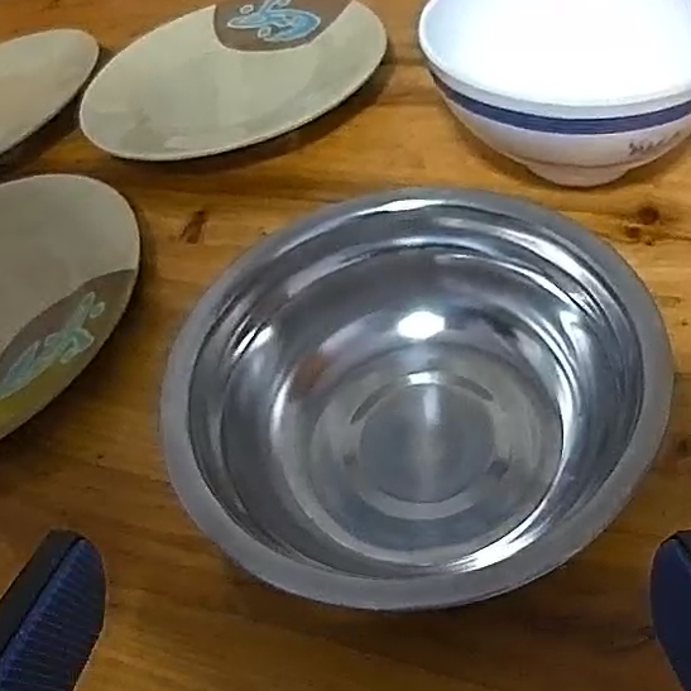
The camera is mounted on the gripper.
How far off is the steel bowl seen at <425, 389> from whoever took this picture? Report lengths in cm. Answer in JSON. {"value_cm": 23.2}
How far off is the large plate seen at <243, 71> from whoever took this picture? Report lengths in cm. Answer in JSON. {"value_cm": 36.7}
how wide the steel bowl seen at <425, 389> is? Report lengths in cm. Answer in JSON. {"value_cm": 12.8}
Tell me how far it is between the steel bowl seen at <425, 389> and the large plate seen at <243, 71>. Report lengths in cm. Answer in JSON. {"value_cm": 21.4}
